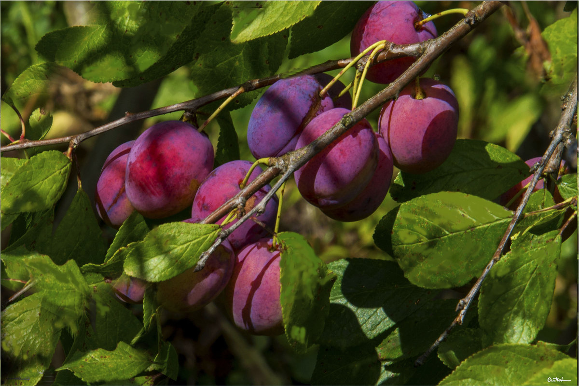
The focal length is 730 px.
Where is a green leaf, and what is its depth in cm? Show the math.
Pixel: (465, 173)
Opposite edges: (390, 187), (526, 164)
Size in the image = √((526 - 390)² + (187 - 164)²) = 138 px
Physical size ≈ 6.6 cm
Depth = focal length × physical size / size in the image = 730 × 6.6 / 138 = 34.9 cm
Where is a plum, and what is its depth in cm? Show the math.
Pixel: (337, 162)
Opposite edges: (318, 206), (348, 110)
Size in the image = √((348 - 318)² + (206 - 110)²) = 101 px
Physical size ≈ 4.1 cm
Depth = focal length × physical size / size in the image = 730 × 4.1 / 101 = 29.6 cm
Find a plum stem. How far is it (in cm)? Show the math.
Pixel: (278, 214)
Opposite edges: (274, 247), (283, 181)
Size in the image = √((283 - 274)² + (247 - 181)²) = 67 px
Physical size ≈ 2.8 cm
Depth = focal length × physical size / size in the image = 730 × 2.8 / 67 = 30.5 cm
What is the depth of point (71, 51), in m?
0.327
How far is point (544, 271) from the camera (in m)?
0.291
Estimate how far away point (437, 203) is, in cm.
30.8
